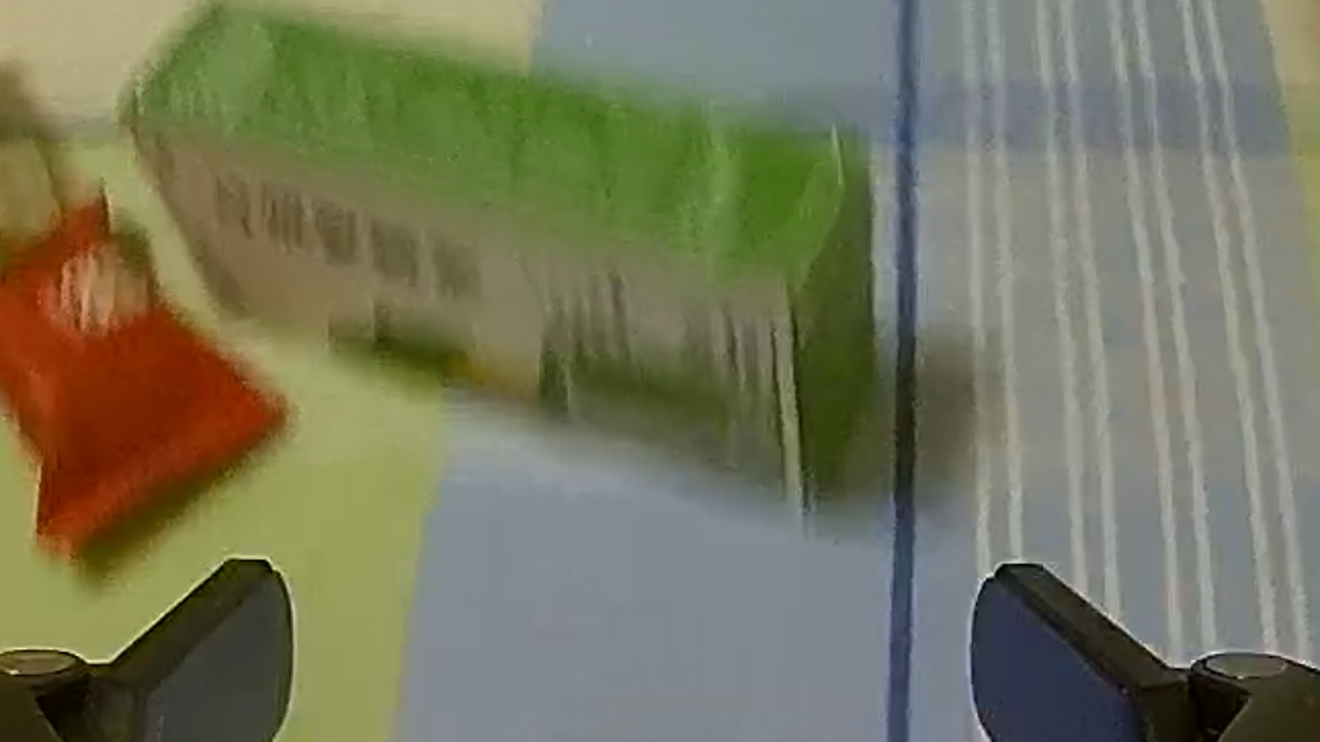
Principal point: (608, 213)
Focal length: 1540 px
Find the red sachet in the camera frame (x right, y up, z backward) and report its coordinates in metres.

[-0.086, -0.034, -0.250]

